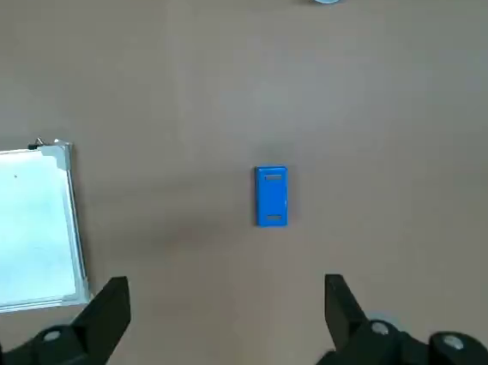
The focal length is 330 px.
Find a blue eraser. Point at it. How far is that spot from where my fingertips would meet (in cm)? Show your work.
Where the fingertips would meet: at (229, 277), depth: about 15.6 cm
Blue eraser: at (270, 176), depth: about 59.0 cm
Forward = object depth - fingertip depth = 59.0 - 15.6 = 43.4 cm
Right of the fingertips: about 4.8 cm
Down from the fingertips: about -2.6 cm
Straight-line distance = sqrt(forward^2 + right^2 + down^2) = sqrt(43.4^2 + 4.8^2 + (-2.6)^2) = 43.7 cm
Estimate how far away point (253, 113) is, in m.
0.608
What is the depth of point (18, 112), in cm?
58.6
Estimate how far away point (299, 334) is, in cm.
65.0
